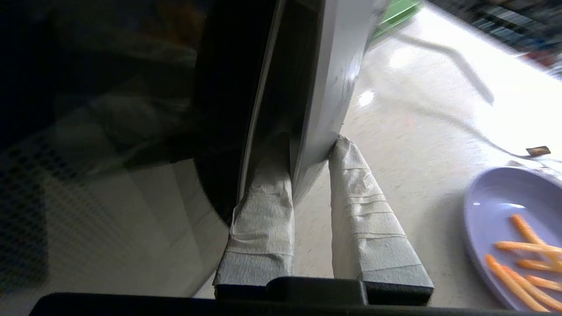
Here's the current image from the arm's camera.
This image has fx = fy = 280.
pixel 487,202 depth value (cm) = 34.3
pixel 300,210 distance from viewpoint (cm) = 29.3
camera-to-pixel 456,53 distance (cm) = 48.8
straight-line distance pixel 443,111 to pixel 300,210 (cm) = 27.5
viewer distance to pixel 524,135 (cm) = 41.8
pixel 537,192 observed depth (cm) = 35.2
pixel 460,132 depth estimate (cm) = 39.6
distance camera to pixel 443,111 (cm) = 41.1
